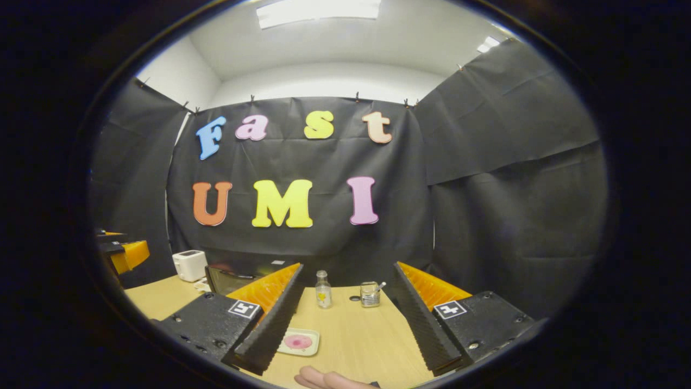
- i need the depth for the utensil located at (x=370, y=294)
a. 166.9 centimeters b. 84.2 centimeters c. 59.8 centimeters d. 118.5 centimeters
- c.
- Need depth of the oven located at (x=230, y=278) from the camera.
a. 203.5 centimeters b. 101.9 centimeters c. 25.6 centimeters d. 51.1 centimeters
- d.
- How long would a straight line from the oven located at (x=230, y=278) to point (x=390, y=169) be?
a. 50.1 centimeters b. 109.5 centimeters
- b.
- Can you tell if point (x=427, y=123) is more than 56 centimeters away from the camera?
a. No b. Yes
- b.
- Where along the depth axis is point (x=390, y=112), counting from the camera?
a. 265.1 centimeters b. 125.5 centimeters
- b.
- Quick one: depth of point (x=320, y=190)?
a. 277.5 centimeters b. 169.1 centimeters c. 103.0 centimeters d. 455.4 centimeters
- c.
